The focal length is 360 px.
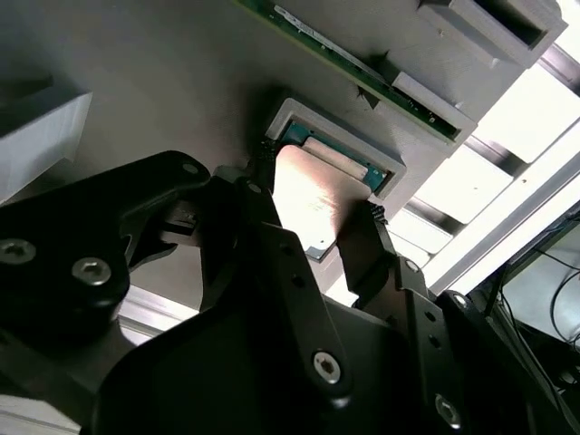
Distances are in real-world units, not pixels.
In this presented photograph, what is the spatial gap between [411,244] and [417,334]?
0.115m

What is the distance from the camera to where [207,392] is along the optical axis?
0.189 ft

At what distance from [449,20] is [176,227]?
11.4cm

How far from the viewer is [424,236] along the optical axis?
0.618 ft

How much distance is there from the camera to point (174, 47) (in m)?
0.133

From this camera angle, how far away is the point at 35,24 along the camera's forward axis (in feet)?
0.424

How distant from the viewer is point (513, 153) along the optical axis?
0.533 feet

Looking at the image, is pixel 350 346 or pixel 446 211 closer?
pixel 350 346

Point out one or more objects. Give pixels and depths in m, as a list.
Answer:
- cpu (308, 200): 0.147 m

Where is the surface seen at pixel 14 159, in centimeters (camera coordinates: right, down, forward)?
(-8.9, -1.8, 11.5)

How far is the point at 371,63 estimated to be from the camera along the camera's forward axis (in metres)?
0.135

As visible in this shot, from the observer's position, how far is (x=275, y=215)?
0.104 meters

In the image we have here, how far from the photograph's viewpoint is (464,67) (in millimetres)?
135

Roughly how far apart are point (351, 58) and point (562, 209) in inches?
5.36

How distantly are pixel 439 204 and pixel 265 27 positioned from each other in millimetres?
115

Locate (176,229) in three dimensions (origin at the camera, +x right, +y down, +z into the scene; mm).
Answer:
(-32, 4, 104)

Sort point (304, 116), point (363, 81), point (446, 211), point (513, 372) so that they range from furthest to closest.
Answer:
point (446, 211), point (304, 116), point (363, 81), point (513, 372)

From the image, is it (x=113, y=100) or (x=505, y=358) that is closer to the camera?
(x=505, y=358)
